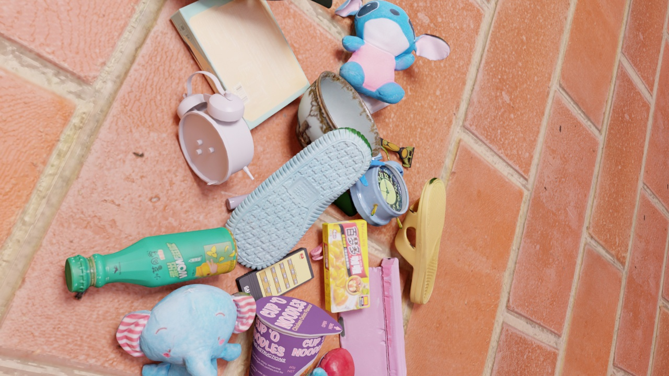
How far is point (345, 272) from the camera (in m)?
0.811
